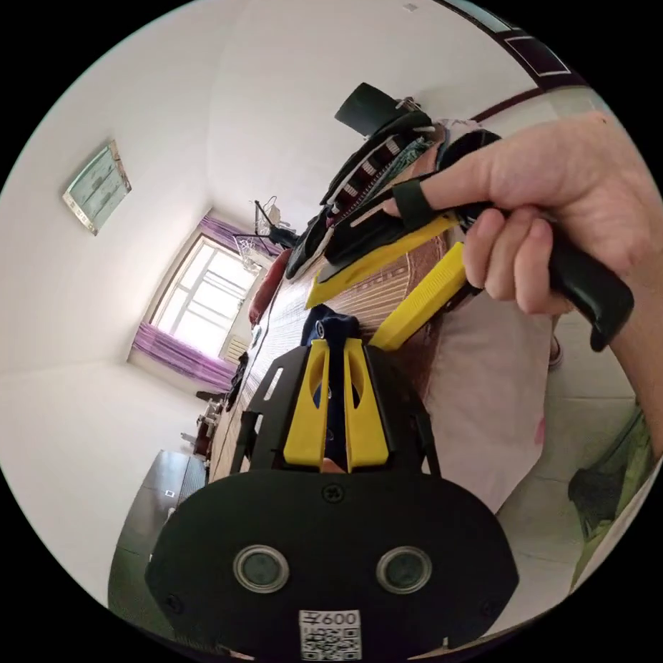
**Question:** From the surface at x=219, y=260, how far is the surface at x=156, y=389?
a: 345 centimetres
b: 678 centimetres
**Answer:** a

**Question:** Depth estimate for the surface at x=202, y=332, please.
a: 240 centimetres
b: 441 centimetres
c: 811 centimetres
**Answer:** b

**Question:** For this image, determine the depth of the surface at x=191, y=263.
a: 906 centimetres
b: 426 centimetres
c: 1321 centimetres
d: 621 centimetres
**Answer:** b

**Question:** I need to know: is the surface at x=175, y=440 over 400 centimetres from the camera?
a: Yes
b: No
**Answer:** b

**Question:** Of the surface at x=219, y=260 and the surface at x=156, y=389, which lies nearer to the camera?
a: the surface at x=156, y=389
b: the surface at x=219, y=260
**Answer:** a

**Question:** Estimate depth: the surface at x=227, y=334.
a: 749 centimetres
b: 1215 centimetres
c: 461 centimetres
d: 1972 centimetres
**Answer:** c

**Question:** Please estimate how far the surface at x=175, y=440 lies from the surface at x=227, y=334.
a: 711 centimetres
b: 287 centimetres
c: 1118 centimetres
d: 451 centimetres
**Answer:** b

